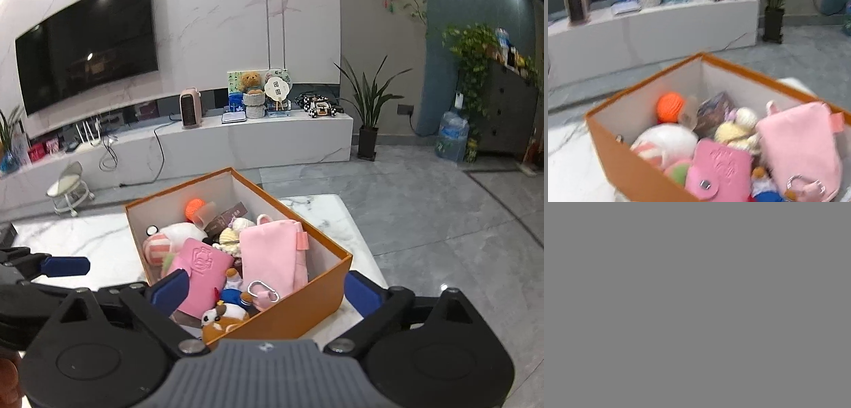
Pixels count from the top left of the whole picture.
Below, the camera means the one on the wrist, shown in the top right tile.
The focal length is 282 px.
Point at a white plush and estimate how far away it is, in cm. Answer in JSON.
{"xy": [666, 141], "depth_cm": 33.7}
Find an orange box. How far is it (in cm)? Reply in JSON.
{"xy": [673, 190], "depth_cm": 23.5}
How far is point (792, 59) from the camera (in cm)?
153.3
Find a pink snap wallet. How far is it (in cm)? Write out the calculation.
Position in the image: (720, 178)
Opposite edges: (687, 172), (751, 192)
Apparent size = √((751 − 687)² + (192 − 172)²) = 67 px
Actual size ≈ 7.3 cm
Depth = focal length × actual size / apparent size = 282 × 7.3 / 67 = 30.7 cm
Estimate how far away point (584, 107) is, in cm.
119.2
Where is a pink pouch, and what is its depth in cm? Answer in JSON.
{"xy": [801, 153], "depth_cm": 30.3}
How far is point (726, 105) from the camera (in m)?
0.392
